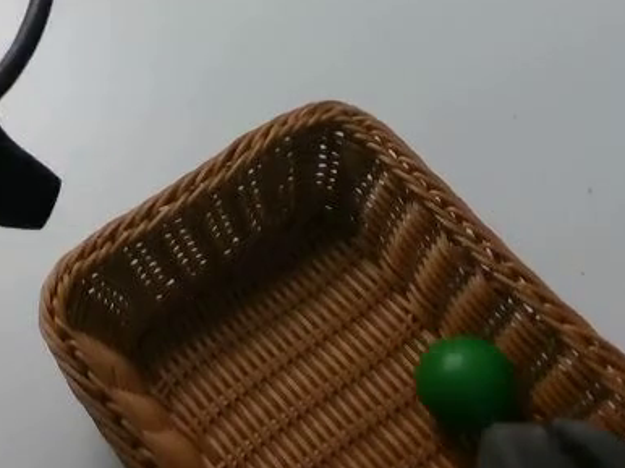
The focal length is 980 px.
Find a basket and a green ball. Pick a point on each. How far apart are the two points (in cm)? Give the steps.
Basket: pixel (240, 327), depth ≈ 50.2 cm
Green ball: pixel (467, 384), depth ≈ 45.0 cm
Offset across the image ≈ 10.1 cm
Depth offset = 50.2 − 45.0 = 5.2 cm
Distance = √(offset across the image² + depth offset²) = √(10.1² + 5.2²) = 11.4 cm
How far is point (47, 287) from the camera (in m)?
0.447
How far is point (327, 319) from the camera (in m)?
0.501
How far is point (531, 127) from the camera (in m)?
0.557
